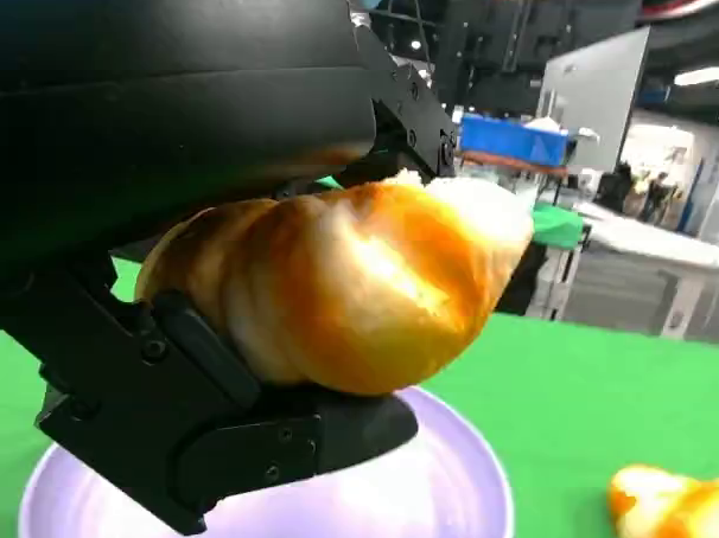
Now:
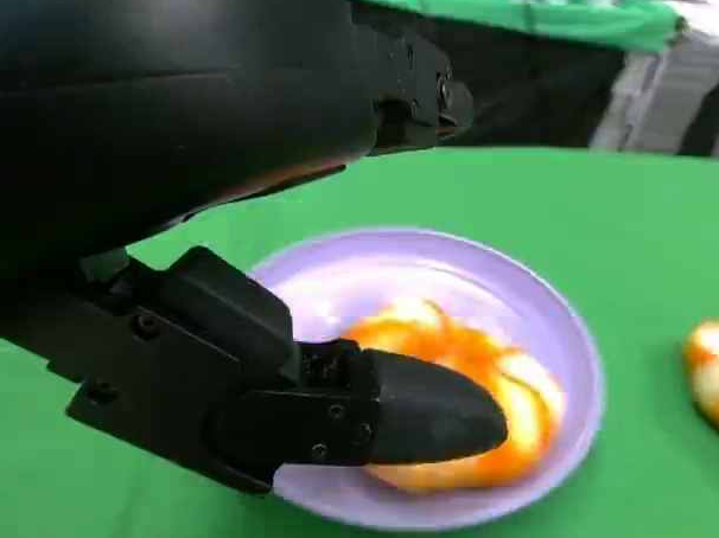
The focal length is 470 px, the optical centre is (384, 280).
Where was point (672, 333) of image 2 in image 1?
[595, 482]
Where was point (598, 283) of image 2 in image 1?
[520, 428]
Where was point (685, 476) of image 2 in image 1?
out of view
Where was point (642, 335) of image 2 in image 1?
[565, 482]
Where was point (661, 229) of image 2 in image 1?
[580, 383]
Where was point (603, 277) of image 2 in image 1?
[525, 423]
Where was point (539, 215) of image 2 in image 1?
[463, 362]
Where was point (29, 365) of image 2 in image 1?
out of view
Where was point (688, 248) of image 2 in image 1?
[606, 401]
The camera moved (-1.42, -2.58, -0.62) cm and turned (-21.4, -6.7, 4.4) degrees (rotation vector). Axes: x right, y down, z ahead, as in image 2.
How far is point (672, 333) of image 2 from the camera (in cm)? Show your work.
In image 1: (595, 482)
Lens distortion: small
Corrected for the turn = (595, 482) rotated by (21.4, 6.7, -4.4) degrees = (654, 283)
Parallax in y = 283 - 333 = -50 px
Pixels from centre = 283 - 280 = 3 px
Depth = (focal length * move down - pixels from centre * move ahead) / parallax = (470 * (-2.58) - 3 * (-0.62)) / (-50) = (-1212.6 - (-1.86)) / (-50) = -1210.74 / (-50) = 24.2 cm
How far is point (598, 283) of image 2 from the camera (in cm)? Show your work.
In image 1: (520, 428)
Lens distortion: small
Corrected for the turn = (520, 428) rotated by (21.4, 6.7, -4.4) degrees = (580, 237)
Parallax in y = 237 - 283 = -46 px
Pixels from centre = 237 - 280 = -43 px
Depth = (focal length * move down - pixels from centre * move ahead) / parallax = (470 * (-2.58) - (-43) * (-0.62)) / (-46) = (-1212.6 - 26.66) / (-46) = -1239.26 / (-46) = 26.9 cm
